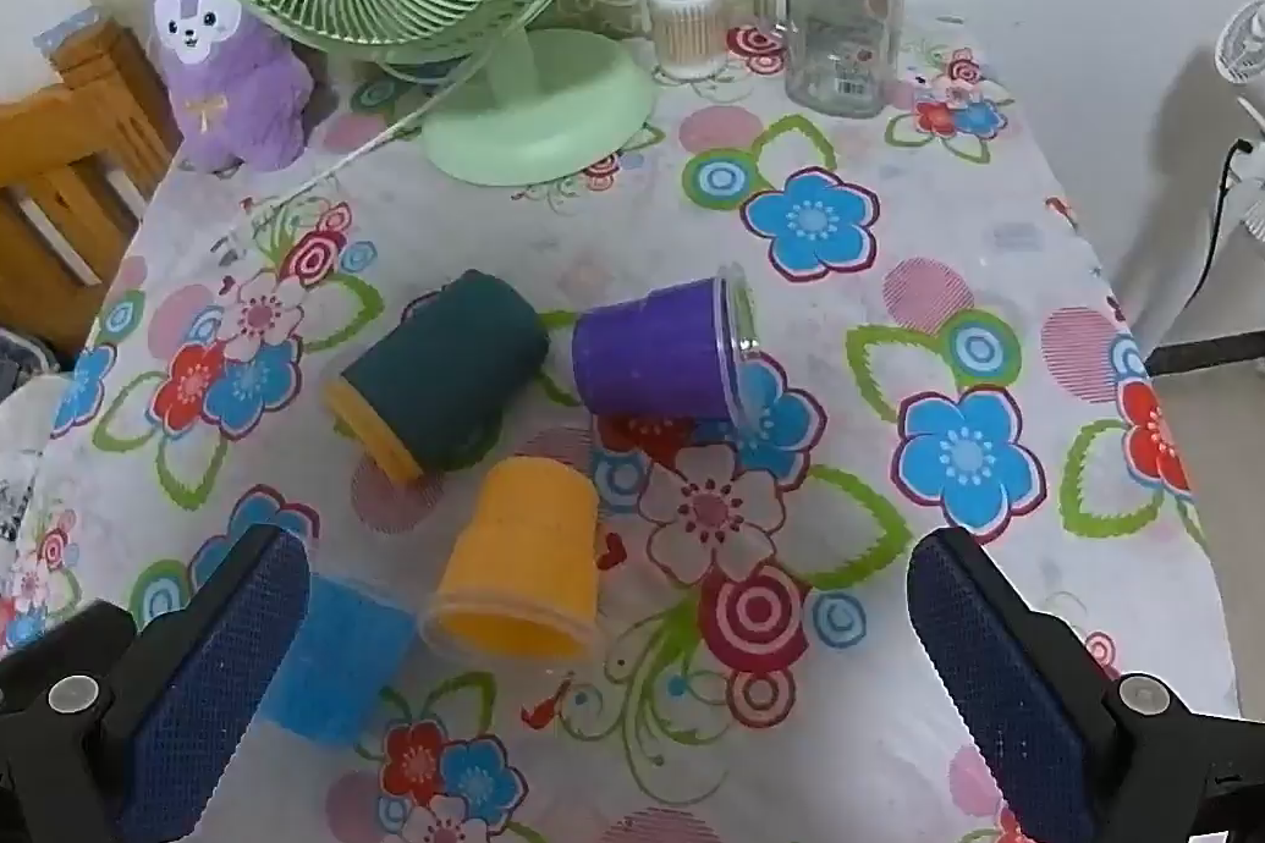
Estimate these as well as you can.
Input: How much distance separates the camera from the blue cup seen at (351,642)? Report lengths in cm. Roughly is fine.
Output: Roughly 28 centimeters.
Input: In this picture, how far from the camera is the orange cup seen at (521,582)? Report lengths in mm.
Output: The orange cup seen at (521,582) sits about 268 millimeters away.
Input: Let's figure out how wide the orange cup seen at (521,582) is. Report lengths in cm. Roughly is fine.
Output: Somewhere near 6 centimeters.
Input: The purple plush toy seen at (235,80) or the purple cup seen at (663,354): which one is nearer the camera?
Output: Closer: the purple cup
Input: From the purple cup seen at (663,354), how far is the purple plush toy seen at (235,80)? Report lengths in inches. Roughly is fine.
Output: The distance is about 16 inches.
